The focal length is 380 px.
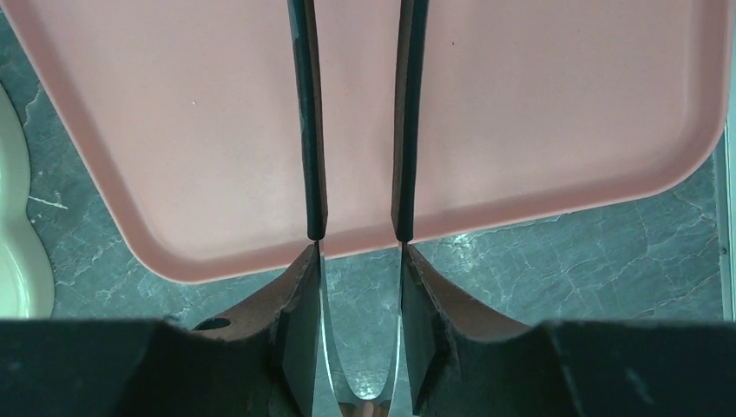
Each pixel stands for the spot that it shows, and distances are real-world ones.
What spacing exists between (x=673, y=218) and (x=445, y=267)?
0.12 metres

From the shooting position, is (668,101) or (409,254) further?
(668,101)

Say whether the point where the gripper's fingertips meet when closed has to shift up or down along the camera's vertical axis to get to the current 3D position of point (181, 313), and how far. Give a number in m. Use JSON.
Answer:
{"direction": "down", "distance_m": 0.052}

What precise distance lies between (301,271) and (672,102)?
0.18 metres

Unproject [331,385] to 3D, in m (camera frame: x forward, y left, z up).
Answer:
(0.256, 0.024, -0.120)

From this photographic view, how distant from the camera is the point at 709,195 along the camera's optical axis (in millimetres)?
188

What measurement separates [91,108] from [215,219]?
0.09m

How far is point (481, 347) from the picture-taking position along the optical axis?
4.6cm

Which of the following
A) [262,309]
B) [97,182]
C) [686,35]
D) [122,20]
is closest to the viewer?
[262,309]

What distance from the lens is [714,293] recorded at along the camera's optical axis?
206mm

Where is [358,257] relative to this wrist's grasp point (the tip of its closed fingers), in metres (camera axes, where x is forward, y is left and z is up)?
(0.070, 0.003, -0.011)

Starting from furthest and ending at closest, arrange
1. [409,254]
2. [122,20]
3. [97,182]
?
1. [97,182]
2. [122,20]
3. [409,254]

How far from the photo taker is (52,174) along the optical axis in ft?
0.72

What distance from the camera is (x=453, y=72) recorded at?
0.17 metres

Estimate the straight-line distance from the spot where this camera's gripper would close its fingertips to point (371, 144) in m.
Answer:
0.07

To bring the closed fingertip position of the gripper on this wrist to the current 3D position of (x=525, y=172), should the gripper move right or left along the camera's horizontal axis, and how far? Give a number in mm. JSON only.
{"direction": "right", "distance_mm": 82}

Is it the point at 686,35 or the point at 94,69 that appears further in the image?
the point at 94,69

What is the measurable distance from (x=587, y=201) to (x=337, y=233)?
0.13 meters

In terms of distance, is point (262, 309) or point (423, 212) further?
point (423, 212)

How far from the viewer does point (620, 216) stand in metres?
0.20

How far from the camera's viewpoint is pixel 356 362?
0.815 ft

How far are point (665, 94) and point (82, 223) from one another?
0.32m

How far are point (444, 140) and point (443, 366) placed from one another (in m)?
0.14

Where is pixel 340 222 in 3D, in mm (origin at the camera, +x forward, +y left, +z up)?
(208, 14, -7)

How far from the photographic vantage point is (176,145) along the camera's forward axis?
20.2cm

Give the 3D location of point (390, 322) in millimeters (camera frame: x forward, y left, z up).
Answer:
(234, -15, -70)

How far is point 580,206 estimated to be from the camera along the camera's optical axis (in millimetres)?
181
